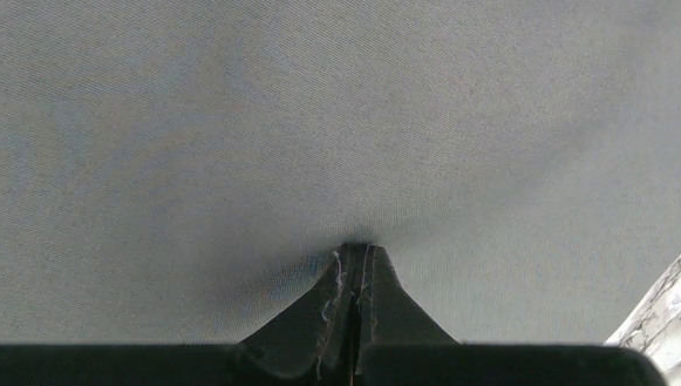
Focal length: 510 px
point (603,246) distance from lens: 176 mm
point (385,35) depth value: 126 mm
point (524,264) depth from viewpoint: 171 mm
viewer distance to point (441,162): 145 mm
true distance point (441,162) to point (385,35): 40 mm
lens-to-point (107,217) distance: 133 mm
